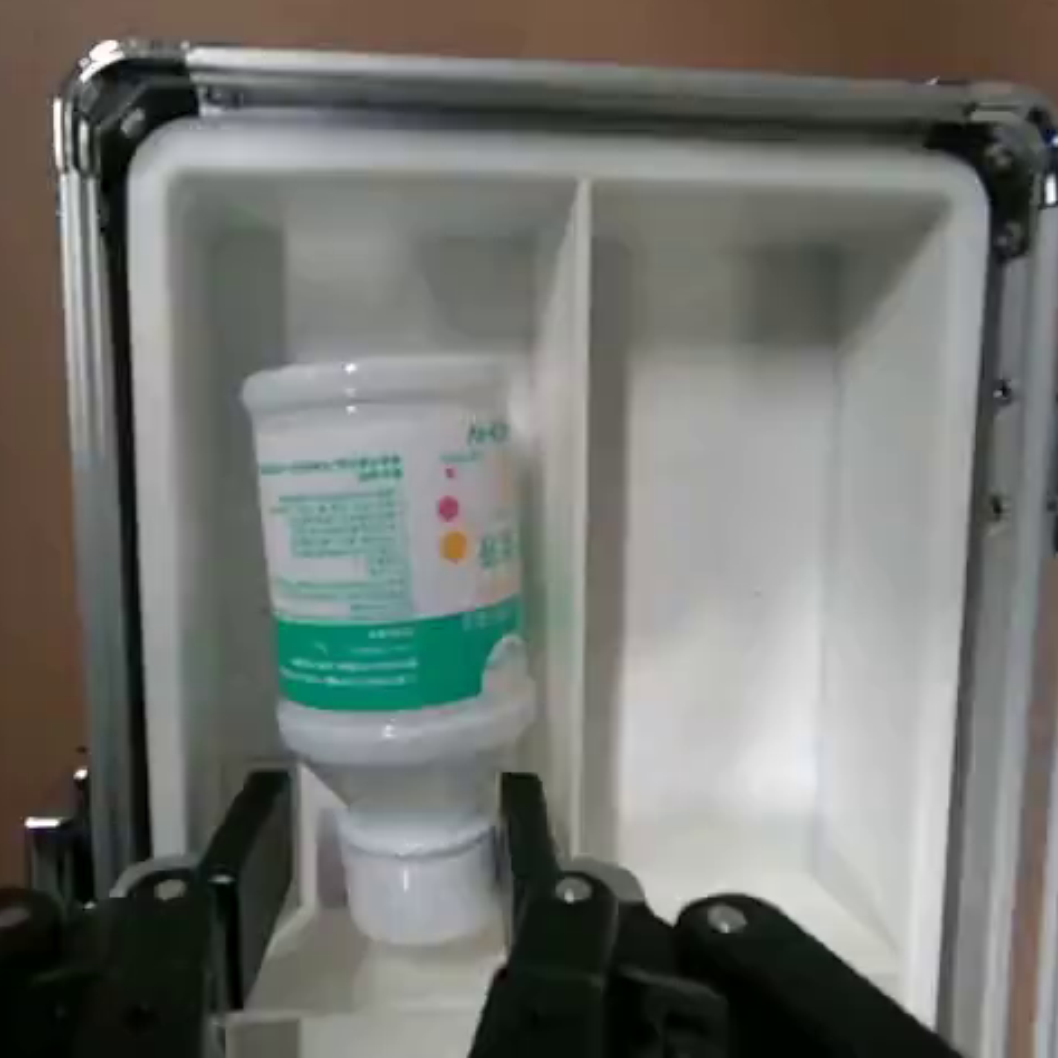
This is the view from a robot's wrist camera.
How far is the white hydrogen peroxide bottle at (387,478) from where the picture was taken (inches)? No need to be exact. ~5 in
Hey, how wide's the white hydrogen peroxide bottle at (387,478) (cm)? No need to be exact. ~4 cm
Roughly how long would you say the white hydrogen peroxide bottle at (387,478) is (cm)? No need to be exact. ~10 cm
